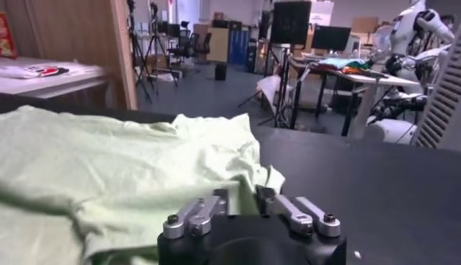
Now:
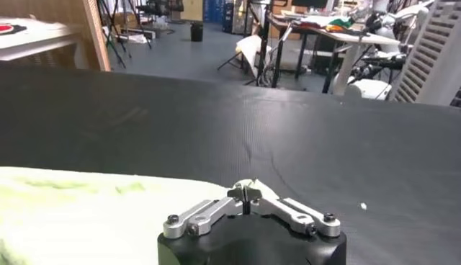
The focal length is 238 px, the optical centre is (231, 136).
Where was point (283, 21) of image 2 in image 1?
[302, 63]
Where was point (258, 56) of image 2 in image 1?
[277, 95]
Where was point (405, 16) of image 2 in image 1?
[425, 58]
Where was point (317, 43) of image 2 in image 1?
[337, 83]
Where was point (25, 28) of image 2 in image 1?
[68, 70]
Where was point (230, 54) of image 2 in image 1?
[251, 92]
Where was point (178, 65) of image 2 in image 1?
[201, 102]
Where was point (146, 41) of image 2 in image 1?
[173, 79]
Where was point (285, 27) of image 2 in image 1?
[303, 69]
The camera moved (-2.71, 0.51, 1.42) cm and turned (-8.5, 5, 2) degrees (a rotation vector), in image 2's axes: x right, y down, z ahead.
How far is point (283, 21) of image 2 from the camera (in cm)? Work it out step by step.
Same point in image 1: (302, 63)
Lens distortion: small
With the camera's turn undone = (302, 63) rotated by (8.5, -5, -2) degrees = (280, 22)
Shift in x = 280 - 283 = -3 px, too small to triangulate
Depth ~ 203.3 cm
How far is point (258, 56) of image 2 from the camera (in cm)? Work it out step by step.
Same point in image 1: (277, 95)
Lens distortion: small
With the camera's turn undone = (277, 95) rotated by (8.5, -5, -2) degrees = (255, 57)
Shift in x = 255 - 258 = -3 px, too small to triangulate
Depth ~ 313.6 cm
